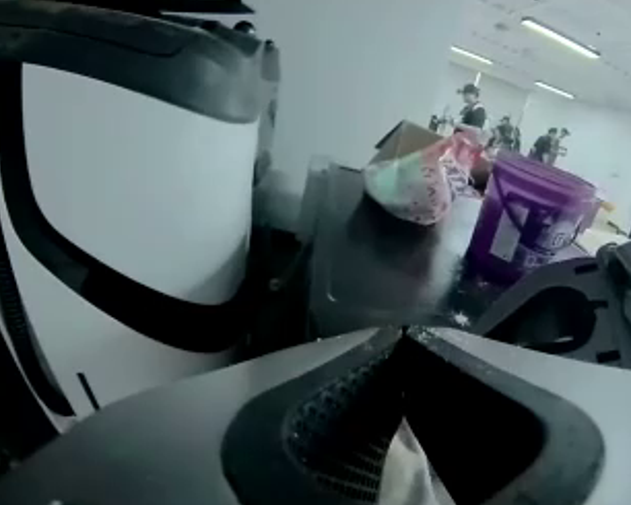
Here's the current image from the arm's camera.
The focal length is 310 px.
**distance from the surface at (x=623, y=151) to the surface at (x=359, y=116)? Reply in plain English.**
My estimate is 522cm.

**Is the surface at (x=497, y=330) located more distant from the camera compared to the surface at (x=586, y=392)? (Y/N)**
Y

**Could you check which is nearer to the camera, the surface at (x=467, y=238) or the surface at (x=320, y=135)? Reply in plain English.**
The surface at (x=467, y=238), I think.

